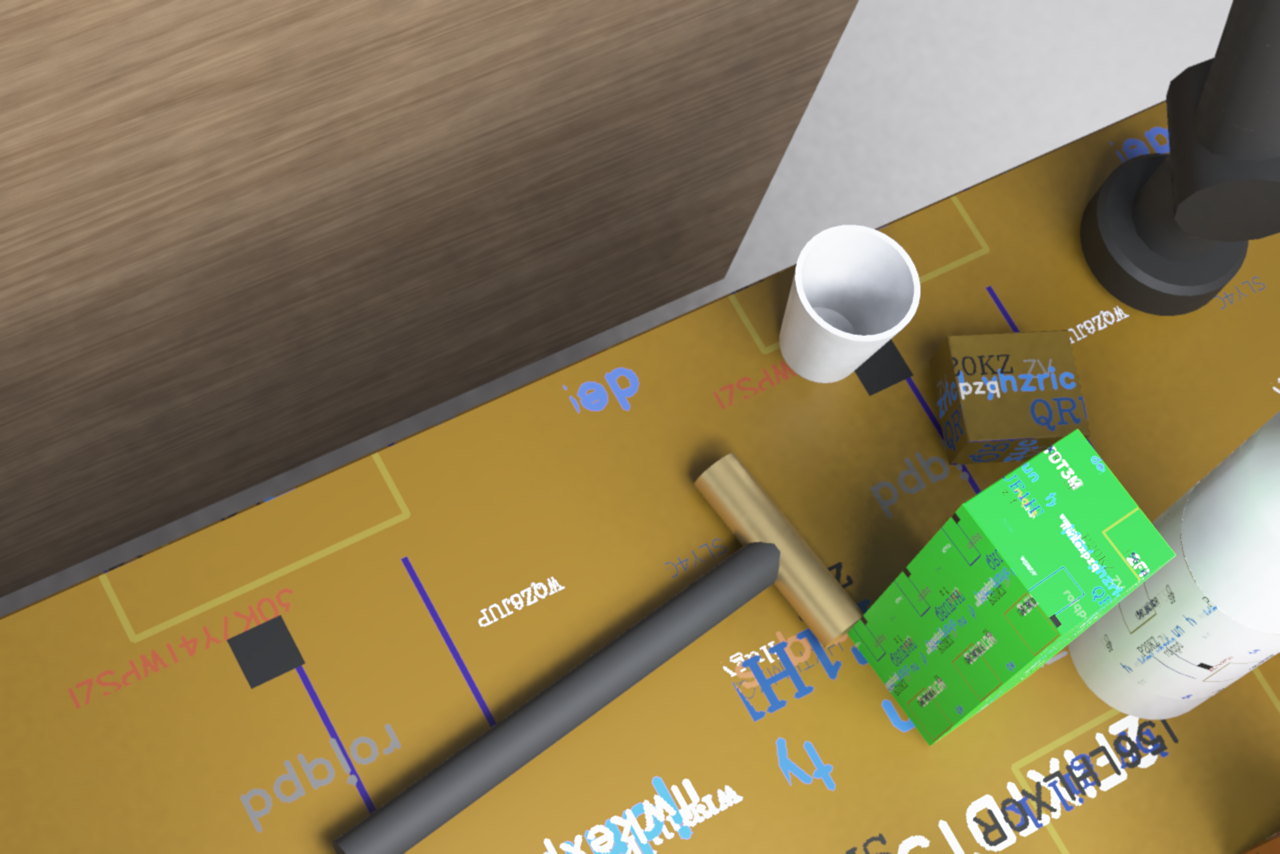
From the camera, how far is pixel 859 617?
1.158 metres

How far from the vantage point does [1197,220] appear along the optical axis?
119.5cm

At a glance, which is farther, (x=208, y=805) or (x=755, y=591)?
(x=755, y=591)

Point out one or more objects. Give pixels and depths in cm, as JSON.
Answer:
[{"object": "box", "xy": [1008, 585], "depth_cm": 100.3}, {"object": "cup", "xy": [847, 298], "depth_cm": 123.4}]

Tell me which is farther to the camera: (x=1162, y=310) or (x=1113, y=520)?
(x=1162, y=310)

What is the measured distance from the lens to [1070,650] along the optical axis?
1.198m

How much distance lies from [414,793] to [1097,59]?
1.533m

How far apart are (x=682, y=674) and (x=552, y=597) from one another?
78mm

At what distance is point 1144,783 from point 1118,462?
18.1cm

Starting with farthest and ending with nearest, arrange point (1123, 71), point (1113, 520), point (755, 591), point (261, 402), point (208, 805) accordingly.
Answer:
point (1123, 71) → point (261, 402) → point (755, 591) → point (208, 805) → point (1113, 520)

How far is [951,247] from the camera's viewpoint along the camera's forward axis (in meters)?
1.281

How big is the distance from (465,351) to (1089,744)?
0.940 meters

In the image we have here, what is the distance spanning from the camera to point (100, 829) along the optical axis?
107.3 centimetres

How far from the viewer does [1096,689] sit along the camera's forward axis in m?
1.188

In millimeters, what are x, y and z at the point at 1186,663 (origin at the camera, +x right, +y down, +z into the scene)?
(270, 117, 1110)

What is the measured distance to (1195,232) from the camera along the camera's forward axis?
3.961 ft

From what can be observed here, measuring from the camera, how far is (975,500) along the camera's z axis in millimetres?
1001

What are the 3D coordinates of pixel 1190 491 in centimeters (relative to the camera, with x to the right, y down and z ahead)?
(26.4, 3.1, 107.8)
